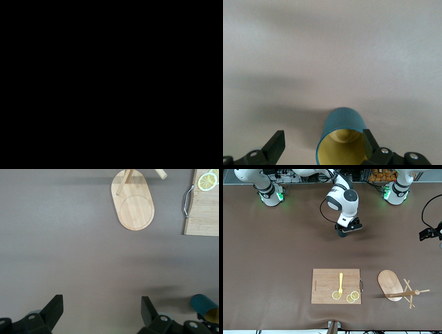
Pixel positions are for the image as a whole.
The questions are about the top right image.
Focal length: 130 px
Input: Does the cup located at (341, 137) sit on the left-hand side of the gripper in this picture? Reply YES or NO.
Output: NO
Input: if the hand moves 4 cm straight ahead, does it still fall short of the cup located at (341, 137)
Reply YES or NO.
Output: YES
